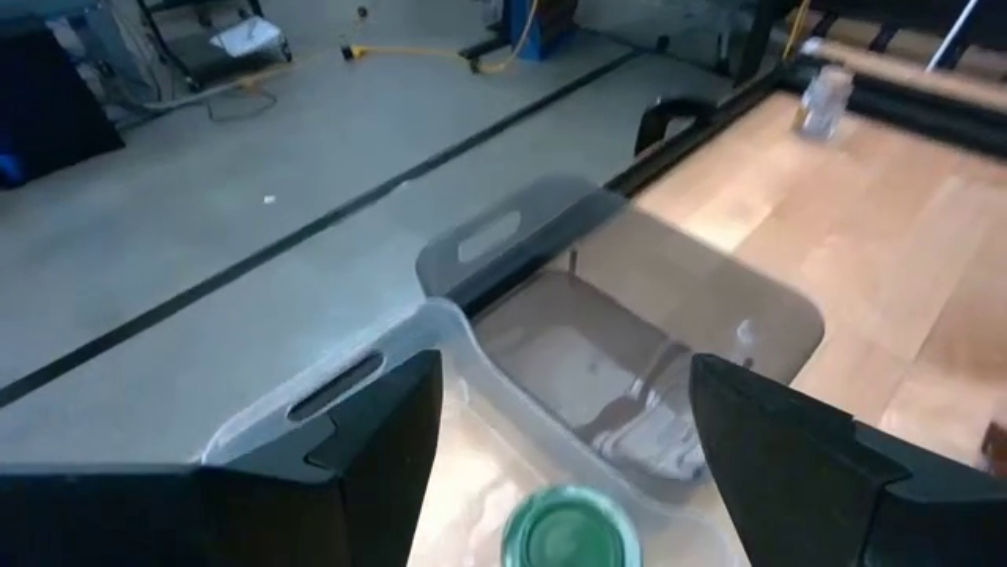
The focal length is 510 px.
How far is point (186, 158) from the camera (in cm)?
206.0
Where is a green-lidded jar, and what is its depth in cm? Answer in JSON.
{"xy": [568, 529], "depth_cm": 15.5}
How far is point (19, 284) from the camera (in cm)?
159.4
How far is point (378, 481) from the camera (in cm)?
7.1
